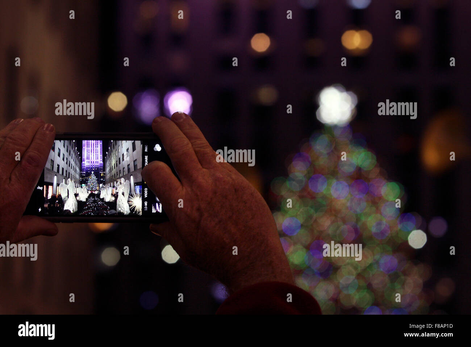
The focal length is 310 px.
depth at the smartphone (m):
0.23
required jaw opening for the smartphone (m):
0.07
